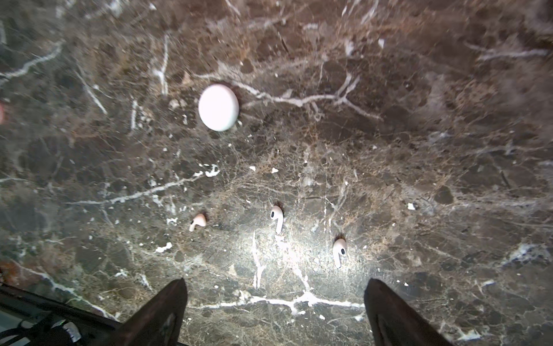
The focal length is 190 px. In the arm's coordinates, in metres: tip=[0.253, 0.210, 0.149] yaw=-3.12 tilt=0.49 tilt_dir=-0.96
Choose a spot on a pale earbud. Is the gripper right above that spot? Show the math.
Pale earbud: pixel (338, 248)
Where the gripper would land: (306, 216)
Offset right in the image: about 0.037 m
Offset up in the image: about -0.027 m
Image right, in the arm's axes = (cos(yaw), sin(yaw)) = (cos(-3.12), sin(-3.12)) = (-1.000, -0.022)
Image up, in the arm's axes = (-sin(yaw), cos(yaw)) = (0.022, -1.000)
Move = offset right * image right + offset up * image up = 0.037 * (-1.000, -0.022) + (-0.027) * (0.022, -1.000) = (-0.038, 0.026) m
Goal = tip + move = (0.253, 0.210) + (-0.038, 0.026) = (0.215, 0.236) m
Distance to move = sqrt((-0.038)^2 + 0.026^2) = 0.046 m
Lined up (within 0.02 m)? 0.046 >= 0.02, so no
